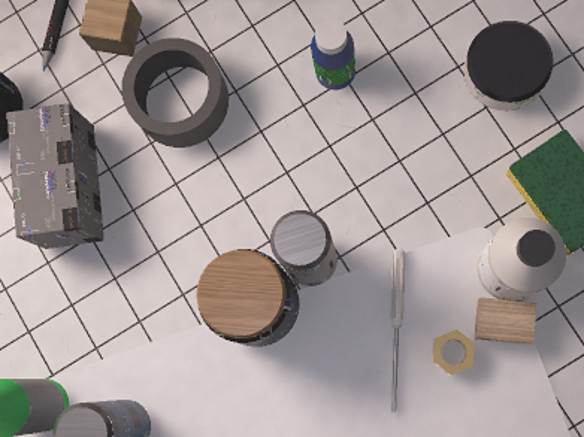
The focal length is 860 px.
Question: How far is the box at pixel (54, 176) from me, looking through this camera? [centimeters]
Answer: approx. 84 centimeters

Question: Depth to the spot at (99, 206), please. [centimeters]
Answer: approx. 90 centimeters

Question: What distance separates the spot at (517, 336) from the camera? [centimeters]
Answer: approx. 81 centimeters

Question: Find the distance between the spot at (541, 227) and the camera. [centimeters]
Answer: approx. 75 centimeters

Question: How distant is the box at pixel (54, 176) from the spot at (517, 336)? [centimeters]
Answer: approx. 47 centimeters

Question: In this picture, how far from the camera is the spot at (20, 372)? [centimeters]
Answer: approx. 88 centimeters

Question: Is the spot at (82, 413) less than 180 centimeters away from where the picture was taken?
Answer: yep

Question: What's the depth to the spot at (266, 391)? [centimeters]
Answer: approx. 85 centimeters

